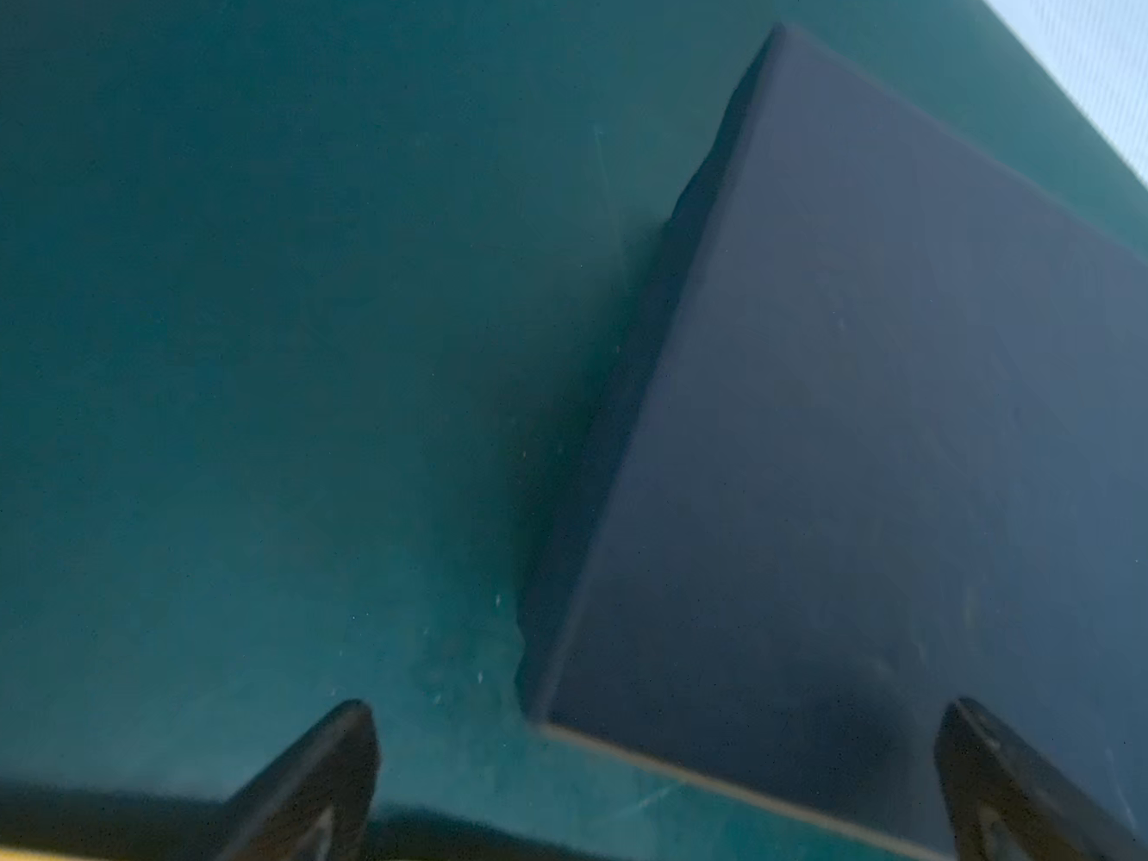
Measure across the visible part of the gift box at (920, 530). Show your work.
Physical size: about 13.0 cm
Endpoints: (808, 820), (1050, 199)
Apparent size = sqrt((1050 - 808)^2 + (820 - 199)^2) = 666 px
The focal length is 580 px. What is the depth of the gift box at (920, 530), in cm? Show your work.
Depth = focal length * physical size / apparent size = 580 * 13.0 / 666 = 11.3 cm
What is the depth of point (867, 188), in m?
0.117
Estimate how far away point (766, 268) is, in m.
0.107
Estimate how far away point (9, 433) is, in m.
0.130
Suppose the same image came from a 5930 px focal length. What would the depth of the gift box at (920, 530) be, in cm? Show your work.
Depth = focal length * physical size / apparent size = 5930 * 13.0 / 666 = 115.8 cm
